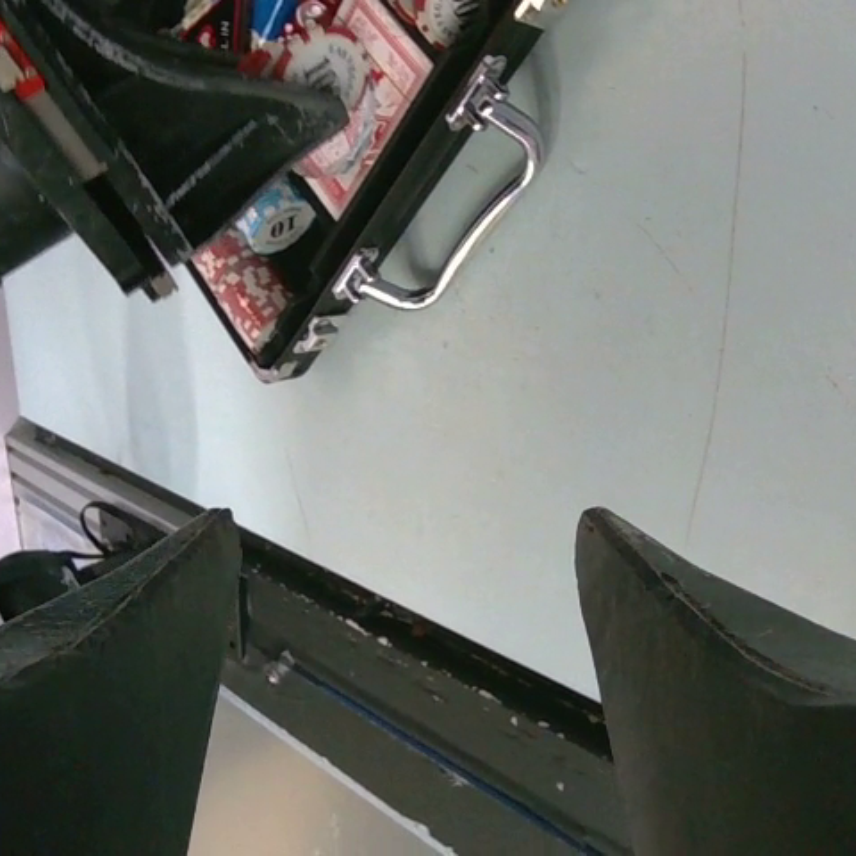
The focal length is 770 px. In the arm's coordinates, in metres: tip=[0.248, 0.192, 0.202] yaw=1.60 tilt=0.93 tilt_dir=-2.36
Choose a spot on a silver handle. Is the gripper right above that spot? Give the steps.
Silver handle: at (482, 111)
Spot straight below the gripper: (761, 374)
Offset right in the image ≈ -0.106 m
Offset up in the image ≈ 0.098 m
Image right, in the arm's axes = (cos(yaw), sin(yaw)) = (cos(1.60), sin(1.60)) = (-0.029, 1.000)
Image up, in the arm's axes = (-sin(yaw), cos(yaw)) = (-1.000, -0.029)
Move = offset right · image right + offset up · image up = -0.106 · (-0.029, 1.000) + 0.098 · (-1.000, -0.029) = (-0.095, -0.109) m
New position = tip + move = (0.248, 0.192) + (-0.095, -0.109) = (0.153, 0.083) m
Distance to move = √((-0.095)² + (-0.109)²) = 0.145 m
Lined up (within 0.02 m)? 0.145 ≥ 0.02, so no
